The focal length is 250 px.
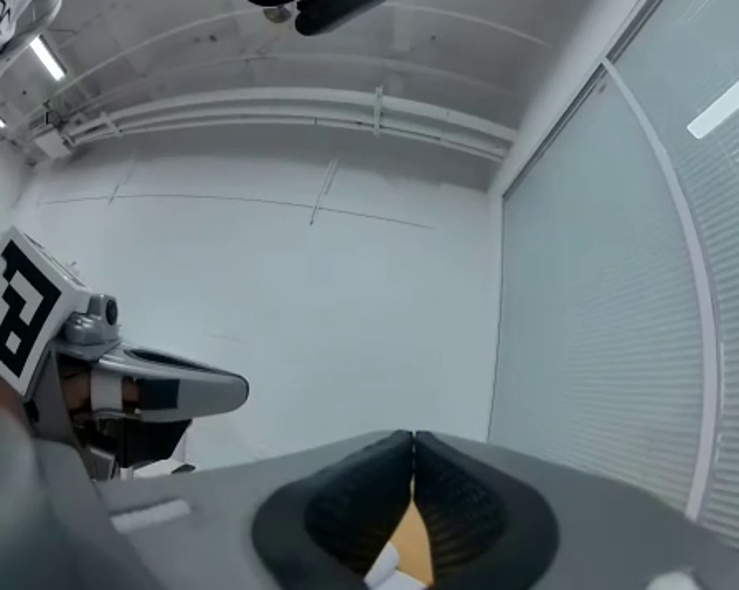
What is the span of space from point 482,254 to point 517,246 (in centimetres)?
42.5

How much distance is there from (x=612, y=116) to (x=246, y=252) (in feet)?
7.322

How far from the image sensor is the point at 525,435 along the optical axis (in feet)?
2.768

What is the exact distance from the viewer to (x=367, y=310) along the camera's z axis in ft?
5.384

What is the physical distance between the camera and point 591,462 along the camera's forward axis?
472 mm

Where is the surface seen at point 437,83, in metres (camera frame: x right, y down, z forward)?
(0.511, -1.847, 1.748)

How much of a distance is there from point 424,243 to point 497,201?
0.641 metres

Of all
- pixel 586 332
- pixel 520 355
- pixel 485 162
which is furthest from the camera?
pixel 485 162

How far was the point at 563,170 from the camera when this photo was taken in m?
0.902

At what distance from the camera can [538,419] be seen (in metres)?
0.789

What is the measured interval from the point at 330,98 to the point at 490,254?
1.590m

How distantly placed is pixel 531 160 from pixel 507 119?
791 mm

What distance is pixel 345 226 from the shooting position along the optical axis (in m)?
1.850

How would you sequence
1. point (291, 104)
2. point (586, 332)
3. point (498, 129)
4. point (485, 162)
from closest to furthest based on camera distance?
point (586, 332)
point (498, 129)
point (291, 104)
point (485, 162)

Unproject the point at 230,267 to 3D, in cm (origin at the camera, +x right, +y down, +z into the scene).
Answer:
(-103.4, -20.5, 178.4)

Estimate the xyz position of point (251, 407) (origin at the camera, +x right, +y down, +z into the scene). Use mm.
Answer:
(-790, 720, 1509)

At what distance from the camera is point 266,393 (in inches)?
60.26

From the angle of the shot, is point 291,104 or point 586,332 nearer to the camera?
point 586,332

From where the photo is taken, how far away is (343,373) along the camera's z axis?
5.023 ft

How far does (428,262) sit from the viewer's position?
67.83 inches

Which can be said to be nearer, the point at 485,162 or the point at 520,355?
the point at 520,355

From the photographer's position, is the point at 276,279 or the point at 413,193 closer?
the point at 276,279

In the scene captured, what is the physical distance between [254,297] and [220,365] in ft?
1.701
